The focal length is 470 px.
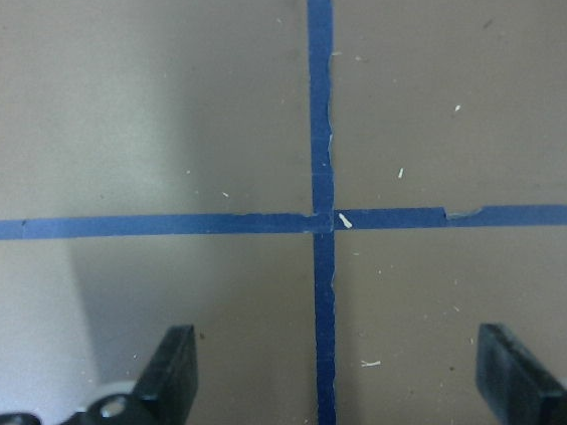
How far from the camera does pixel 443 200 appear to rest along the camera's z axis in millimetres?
206

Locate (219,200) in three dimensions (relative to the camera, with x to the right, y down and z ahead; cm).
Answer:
(-2.9, -0.5, 21.5)

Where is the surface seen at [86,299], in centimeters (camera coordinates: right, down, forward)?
(-9.8, 4.4, 23.7)

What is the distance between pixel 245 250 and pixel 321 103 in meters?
0.076

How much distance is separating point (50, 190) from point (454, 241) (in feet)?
0.612

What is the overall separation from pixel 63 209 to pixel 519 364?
19.8 cm

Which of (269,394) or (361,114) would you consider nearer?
(361,114)

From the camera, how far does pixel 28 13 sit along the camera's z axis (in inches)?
7.70

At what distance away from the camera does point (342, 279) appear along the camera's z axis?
0.730 feet

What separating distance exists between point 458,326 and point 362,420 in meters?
0.074

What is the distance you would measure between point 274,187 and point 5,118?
0.122 meters

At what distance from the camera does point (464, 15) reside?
0.181 m

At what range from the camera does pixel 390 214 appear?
21.0cm

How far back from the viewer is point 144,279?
0.231 m

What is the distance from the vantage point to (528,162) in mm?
197

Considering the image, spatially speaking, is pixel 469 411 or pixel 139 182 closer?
pixel 139 182

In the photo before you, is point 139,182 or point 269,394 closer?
point 139,182

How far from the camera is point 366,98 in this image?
0.195 meters

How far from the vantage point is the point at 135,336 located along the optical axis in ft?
0.794

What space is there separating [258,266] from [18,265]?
0.118 metres

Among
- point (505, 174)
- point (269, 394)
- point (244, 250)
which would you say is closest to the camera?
point (505, 174)

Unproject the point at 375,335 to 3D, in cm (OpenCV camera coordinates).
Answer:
(4.5, 6.1, 23.1)

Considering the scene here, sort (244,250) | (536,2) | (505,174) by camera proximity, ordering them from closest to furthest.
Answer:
(536,2) → (505,174) → (244,250)
